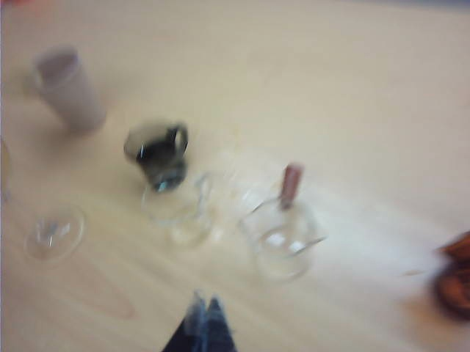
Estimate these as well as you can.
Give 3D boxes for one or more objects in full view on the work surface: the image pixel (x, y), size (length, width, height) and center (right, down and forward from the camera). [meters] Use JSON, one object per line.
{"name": "dark glass mug", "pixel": [159, 148], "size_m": [0.064, 0.062, 0.056], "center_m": [-0.086, -0.022, 0.396]}

